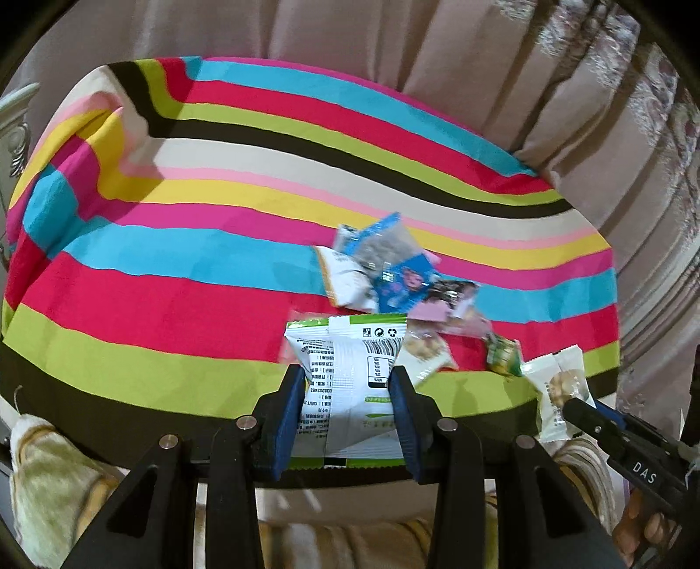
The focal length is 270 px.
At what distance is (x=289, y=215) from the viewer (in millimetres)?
286

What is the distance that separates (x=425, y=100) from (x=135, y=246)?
54.6cm

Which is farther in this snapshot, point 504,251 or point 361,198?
point 504,251

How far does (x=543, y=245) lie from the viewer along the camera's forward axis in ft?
1.314

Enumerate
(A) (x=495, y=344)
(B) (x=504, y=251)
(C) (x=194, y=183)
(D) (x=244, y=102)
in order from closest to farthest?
(A) (x=495, y=344) < (C) (x=194, y=183) < (D) (x=244, y=102) < (B) (x=504, y=251)

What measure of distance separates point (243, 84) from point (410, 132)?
318 millimetres

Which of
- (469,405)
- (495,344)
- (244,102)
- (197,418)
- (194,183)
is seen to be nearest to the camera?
(197,418)

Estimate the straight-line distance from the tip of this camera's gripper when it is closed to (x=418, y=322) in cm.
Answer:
11.0

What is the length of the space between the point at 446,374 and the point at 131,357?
25.1 centimetres

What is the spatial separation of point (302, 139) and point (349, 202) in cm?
13.7

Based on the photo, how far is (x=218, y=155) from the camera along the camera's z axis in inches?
11.49

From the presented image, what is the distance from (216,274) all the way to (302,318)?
0.273 feet

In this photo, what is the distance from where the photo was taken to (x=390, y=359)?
0.110 metres

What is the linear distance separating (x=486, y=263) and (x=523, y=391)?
20.8 cm

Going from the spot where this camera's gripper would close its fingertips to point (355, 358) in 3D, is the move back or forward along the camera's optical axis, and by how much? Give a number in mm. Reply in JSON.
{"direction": "back", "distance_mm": 26}

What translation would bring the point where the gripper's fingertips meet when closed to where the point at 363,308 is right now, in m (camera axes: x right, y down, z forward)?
(0.015, -0.029, 0.093)

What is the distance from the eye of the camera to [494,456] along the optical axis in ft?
0.202

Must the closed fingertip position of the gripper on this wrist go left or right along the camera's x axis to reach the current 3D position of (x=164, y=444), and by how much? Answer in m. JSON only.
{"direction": "left", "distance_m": 0.054}

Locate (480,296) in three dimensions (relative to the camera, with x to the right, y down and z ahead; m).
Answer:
(0.173, -0.007, 0.313)

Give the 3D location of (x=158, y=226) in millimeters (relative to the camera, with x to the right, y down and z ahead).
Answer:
(-188, -75, 216)

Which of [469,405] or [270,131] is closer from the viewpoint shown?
[469,405]

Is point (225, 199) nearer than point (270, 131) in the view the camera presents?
Yes

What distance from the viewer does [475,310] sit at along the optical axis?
0.233m

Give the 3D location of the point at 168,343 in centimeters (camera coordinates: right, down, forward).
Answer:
(-12.5, 3.0, 15.9)

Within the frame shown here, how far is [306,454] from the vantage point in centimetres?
9.4

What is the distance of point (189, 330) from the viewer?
0.171 meters

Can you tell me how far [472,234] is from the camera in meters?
0.402
